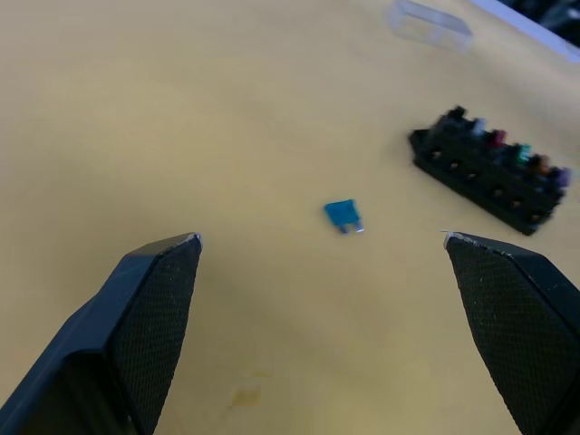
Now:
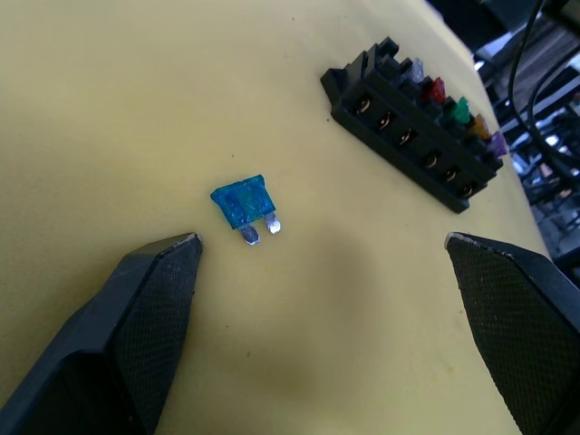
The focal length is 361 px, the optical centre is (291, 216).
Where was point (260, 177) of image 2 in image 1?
[352, 200]
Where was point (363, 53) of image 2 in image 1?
[441, 116]
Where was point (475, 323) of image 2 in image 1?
on the gripper
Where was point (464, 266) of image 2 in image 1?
on the gripper
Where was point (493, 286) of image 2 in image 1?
on the gripper
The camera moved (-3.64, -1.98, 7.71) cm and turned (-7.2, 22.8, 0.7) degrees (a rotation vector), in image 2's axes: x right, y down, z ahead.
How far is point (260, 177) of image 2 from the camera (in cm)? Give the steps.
Match in image 1: (352, 200)
Lens distortion: small
Corrected for the turn = (352, 200) rotated by (7.2, -22.8, -0.7) degrees = (205, 153)
Shift in x = 205 - 260 = -55 px
Pixels from centre = 205 - 291 = -86 px
Depth = (focal length * move right - pixels from centre * move ahead) / shift = (361 * (-3.64) - (-86) * 7.71) / (-55) = (-1314.04 - (-663.06)) / (-55) = -650.98 / (-55) = 11.8 cm
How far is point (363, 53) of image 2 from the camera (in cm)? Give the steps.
Match in image 1: (441, 116)
Lens distortion: small
Corrected for the turn = (441, 116) rotated by (7.2, -22.8, -0.7) degrees = (291, 74)
Shift in x = 291 - 363 = -72 px
Pixels from centre = 291 - 291 = 0 px
Depth = (focal length * move right - pixels from centre * move ahead) / shift = (361 * (-3.64) - 0 * 7.71) / (-72) = (-1314.04 - 0) / (-72) = -1314.04 / (-72) = 18.3 cm
